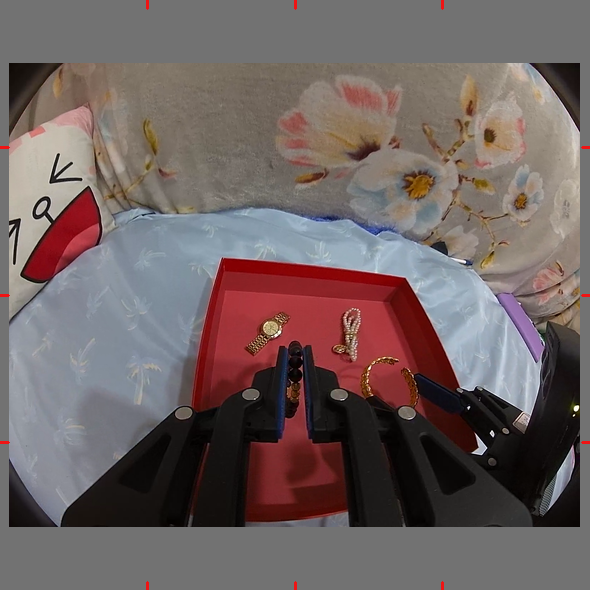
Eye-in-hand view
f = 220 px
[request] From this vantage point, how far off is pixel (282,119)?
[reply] approximately 24.6cm
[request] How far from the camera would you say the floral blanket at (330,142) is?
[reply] approximately 27.5cm
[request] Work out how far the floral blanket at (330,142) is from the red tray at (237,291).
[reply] approximately 26.3cm
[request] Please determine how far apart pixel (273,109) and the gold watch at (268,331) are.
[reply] approximately 30.4cm
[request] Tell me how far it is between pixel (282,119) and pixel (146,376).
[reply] approximately 36.5cm
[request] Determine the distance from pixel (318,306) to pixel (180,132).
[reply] approximately 34.4cm
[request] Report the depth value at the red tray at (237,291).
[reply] approximately 26.1cm
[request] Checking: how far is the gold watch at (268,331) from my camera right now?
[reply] approximately 22.3cm
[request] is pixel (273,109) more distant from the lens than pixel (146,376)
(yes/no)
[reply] yes
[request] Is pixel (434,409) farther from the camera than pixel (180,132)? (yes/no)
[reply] no
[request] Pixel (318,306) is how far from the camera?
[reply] approximately 27.1cm
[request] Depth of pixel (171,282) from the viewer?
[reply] approximately 24.2cm
